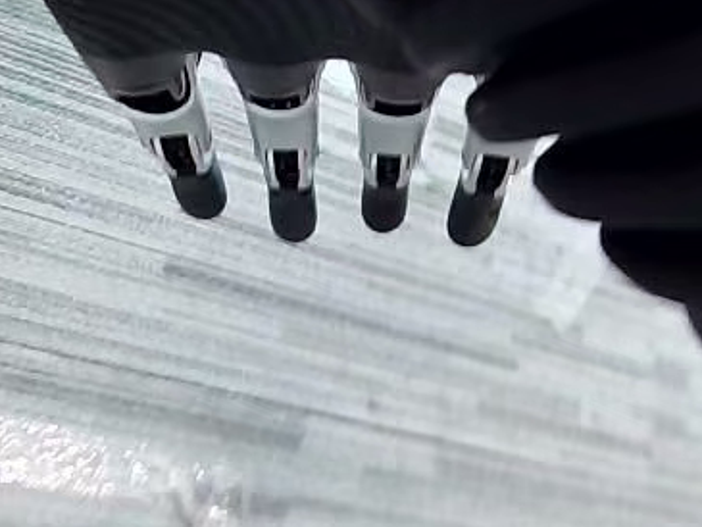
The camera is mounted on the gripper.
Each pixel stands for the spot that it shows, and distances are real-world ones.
Input: Length of the straight line joining the spot at (335, 431) and the spot at (504, 352)? A rough figure will do. Use a full sentence.
Output: In the real scene, the spot at (335, 431) and the spot at (504, 352) are separated by 10in, point to point.
Input: please estimate depth for the spot at (39, 120)
A rough figure will do. Use a full sentence.
Output: From the lens, the spot at (39, 120) is about 26in away.
Input: The spot at (422, 433) and the spot at (383, 145): which of them is farther from the lens? Use a full sentence.
Output: In this photo, of the spot at (422, 433) and the spot at (383, 145), the more distant one is the spot at (422, 433).
